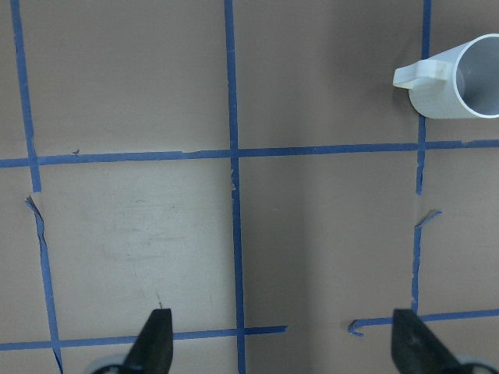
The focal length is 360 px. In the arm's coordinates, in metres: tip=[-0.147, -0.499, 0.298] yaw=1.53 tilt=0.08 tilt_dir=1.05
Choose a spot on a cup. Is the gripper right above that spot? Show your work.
Cup: pixel (451, 85)
Going straight down, the gripper lands at: (245, 200)
Offset right in the image: about 0.203 m
Offset up in the image: about 0.129 m
Image right, in the arm's axes = (cos(yaw), sin(yaw)) = (cos(1.53), sin(1.53)) = (0.041, 0.999)
Image up, in the arm's axes = (-sin(yaw), cos(yaw)) = (-0.999, 0.041)
Move = offset right * image right + offset up * image up = 0.203 * (0.041, 0.999) + 0.129 * (-0.999, 0.041) = (-0.121, 0.208) m
Target = tip + move = (-0.147, -0.499) + (-0.121, 0.208) = (-0.268, -0.291) m
Distance to move = sqrt((-0.121)^2 + 0.208^2) = 0.241 m
Lined up (within 0.02 m)? 0.241 >= 0.02, so no
